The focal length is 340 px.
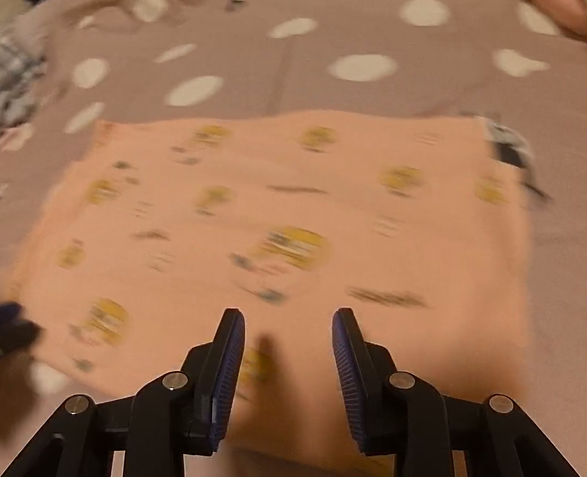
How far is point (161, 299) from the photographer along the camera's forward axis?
17.8cm

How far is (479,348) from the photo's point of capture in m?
0.13

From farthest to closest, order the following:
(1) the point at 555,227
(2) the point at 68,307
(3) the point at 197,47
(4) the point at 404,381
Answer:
(3) the point at 197,47 > (2) the point at 68,307 > (1) the point at 555,227 > (4) the point at 404,381

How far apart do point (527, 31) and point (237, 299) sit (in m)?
0.50

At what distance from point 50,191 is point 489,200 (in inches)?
15.53

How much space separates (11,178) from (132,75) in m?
0.25

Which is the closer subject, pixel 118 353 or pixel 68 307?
pixel 118 353

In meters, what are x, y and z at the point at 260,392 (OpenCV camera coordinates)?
(-0.015, 0.068, 0.137)

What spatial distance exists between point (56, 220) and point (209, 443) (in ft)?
0.88

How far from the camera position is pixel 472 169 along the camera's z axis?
179 mm

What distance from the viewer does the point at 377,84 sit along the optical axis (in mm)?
285

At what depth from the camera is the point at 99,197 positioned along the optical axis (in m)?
0.25

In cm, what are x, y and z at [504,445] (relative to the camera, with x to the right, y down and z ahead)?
(4.6, 4.6, 5.2)

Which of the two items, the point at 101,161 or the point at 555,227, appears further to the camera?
the point at 101,161

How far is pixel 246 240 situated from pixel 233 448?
4.44 inches

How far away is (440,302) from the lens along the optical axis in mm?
144

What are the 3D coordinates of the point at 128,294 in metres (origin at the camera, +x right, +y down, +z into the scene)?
(-0.099, 0.034, 0.183)

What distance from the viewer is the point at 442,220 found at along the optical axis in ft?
0.57

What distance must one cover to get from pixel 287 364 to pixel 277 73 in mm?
307

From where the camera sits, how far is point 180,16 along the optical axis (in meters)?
0.51

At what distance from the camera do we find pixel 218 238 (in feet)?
0.65

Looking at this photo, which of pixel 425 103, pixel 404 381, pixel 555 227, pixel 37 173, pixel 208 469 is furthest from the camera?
pixel 37 173

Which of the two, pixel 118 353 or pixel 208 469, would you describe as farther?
pixel 118 353
